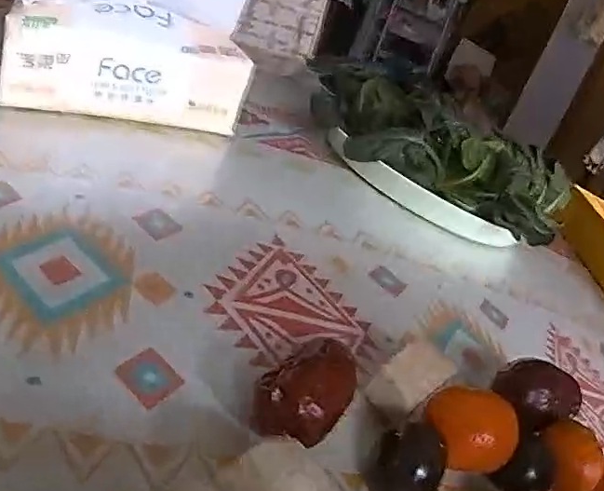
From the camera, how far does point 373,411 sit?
19.8 cm

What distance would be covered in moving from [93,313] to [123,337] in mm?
14

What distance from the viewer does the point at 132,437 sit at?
0.148 meters

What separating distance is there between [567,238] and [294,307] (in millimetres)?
362

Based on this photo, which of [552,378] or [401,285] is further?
[401,285]

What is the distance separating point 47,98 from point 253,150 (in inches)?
4.85

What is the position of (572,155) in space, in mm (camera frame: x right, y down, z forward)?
(1337, -507, 2590)

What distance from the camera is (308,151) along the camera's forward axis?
37.8 centimetres

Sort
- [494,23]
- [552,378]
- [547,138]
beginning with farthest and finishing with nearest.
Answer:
1. [494,23]
2. [547,138]
3. [552,378]

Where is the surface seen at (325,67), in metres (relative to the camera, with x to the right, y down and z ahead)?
(0.022, -0.137, 0.428)

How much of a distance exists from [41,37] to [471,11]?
3952mm

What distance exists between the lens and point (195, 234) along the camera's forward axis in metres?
0.244

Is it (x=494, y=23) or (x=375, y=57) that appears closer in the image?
(x=494, y=23)

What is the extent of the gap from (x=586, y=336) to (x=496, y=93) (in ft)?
10.905

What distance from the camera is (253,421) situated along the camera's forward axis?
0.563 ft

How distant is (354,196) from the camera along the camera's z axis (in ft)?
1.139

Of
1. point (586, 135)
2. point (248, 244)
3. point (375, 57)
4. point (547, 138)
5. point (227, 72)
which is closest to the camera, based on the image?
point (248, 244)

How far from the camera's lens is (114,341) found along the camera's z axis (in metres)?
0.176

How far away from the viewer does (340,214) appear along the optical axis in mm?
317

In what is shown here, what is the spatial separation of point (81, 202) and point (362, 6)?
4.034 metres

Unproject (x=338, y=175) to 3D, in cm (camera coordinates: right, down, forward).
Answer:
(2.4, -4.5, 36.3)

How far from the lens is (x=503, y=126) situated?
3207 mm

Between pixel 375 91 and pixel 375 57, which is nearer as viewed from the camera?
pixel 375 91
